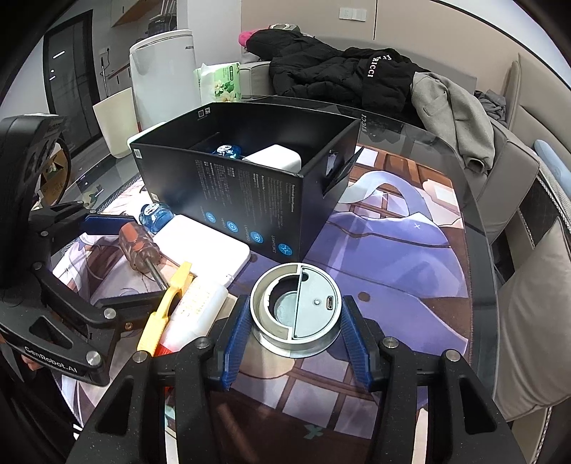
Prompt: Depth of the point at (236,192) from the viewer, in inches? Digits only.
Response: 4.8

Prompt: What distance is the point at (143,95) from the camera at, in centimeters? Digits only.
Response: 25.9

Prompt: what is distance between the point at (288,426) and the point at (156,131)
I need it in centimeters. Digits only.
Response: 25.8

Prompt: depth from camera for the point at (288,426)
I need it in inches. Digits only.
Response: 3.4

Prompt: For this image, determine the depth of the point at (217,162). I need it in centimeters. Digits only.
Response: 11.1

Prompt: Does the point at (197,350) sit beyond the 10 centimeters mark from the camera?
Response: no

